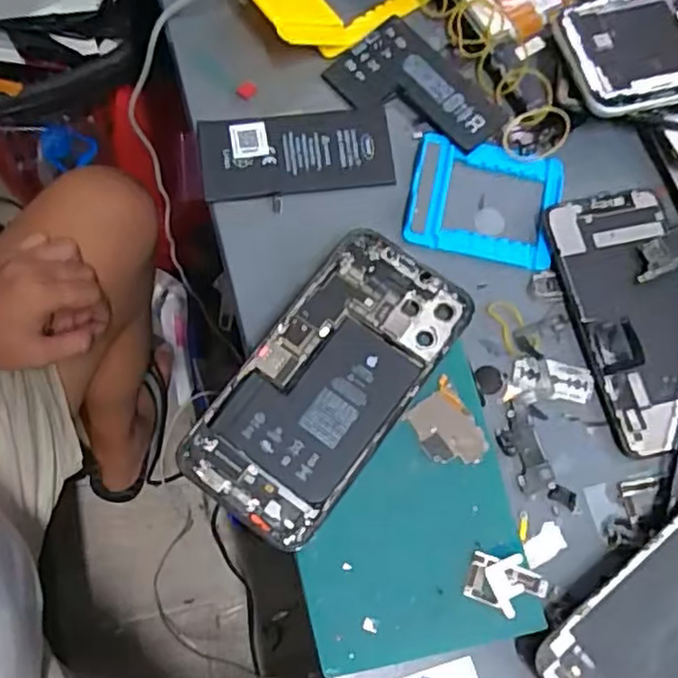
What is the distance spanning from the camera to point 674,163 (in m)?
0.42

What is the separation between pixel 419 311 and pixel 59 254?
0.36 meters

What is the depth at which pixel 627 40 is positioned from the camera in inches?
16.51

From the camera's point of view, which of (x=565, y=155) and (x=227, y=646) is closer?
(x=565, y=155)

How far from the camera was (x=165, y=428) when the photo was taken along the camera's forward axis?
3.323 ft

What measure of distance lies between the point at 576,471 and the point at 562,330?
0.255 feet

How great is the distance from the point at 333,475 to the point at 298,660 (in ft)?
2.54

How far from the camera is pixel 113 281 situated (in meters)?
0.67

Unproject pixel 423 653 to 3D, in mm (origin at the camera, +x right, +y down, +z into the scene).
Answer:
(38, 147, 306)

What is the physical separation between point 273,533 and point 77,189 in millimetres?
461

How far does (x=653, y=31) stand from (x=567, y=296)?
0.16 meters

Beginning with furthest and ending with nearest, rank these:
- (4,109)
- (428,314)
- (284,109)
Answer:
(4,109) > (284,109) > (428,314)

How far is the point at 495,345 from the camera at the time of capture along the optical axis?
1.247 ft

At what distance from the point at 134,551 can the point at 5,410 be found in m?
0.51

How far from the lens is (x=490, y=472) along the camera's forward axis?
336 mm

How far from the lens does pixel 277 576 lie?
0.99m

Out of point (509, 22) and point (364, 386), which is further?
point (509, 22)

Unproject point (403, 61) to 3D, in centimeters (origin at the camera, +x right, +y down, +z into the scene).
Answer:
(3.4, -16.1, 42.2)

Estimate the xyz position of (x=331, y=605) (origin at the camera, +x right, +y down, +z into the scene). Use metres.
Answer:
(-0.004, 0.125, 0.305)

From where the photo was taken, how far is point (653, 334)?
38.6 centimetres

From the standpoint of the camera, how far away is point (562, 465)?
1.180 ft

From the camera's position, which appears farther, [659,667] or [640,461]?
[640,461]

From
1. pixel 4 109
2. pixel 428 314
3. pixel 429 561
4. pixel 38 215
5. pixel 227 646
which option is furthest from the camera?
pixel 227 646
